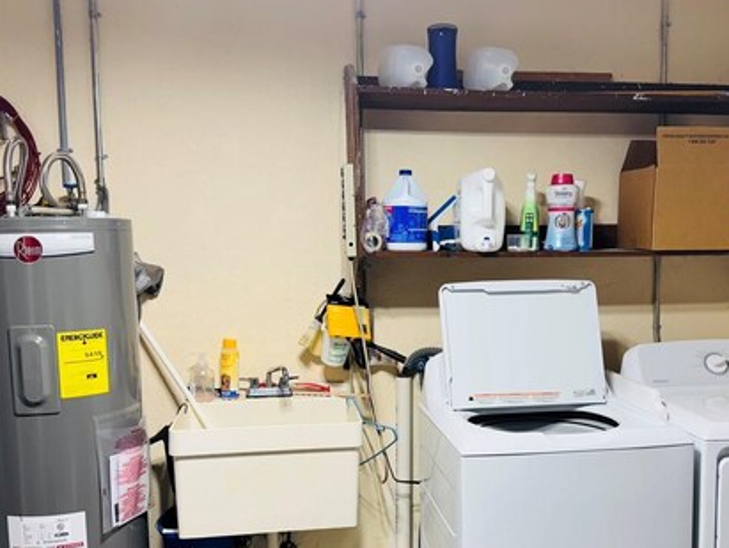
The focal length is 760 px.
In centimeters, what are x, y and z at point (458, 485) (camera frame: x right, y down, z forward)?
(23, 52, 186)

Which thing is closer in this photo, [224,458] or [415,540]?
[224,458]

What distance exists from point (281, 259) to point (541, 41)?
1136mm

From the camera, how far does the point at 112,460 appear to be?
2.05 m

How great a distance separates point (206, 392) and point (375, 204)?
808 mm

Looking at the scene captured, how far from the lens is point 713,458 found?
1.87 metres

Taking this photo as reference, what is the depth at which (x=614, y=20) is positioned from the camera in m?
2.59

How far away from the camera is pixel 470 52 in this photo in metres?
2.44

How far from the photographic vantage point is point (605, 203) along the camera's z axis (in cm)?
262

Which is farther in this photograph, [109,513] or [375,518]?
[375,518]

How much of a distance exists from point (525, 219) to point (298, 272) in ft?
2.50

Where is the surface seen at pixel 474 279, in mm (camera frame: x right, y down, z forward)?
(381, 20, 2618)

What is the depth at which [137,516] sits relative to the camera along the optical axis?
7.03ft

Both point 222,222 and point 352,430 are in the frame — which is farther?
point 222,222

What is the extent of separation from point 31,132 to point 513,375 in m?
1.65

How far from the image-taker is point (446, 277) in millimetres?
2594

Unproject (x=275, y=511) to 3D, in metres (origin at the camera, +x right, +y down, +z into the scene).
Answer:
(-0.25, 0.67, 2.13)

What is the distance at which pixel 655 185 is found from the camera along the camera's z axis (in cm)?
232

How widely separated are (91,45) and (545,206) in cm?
153

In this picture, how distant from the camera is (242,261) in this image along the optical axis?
2.54 metres

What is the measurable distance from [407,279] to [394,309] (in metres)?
0.11
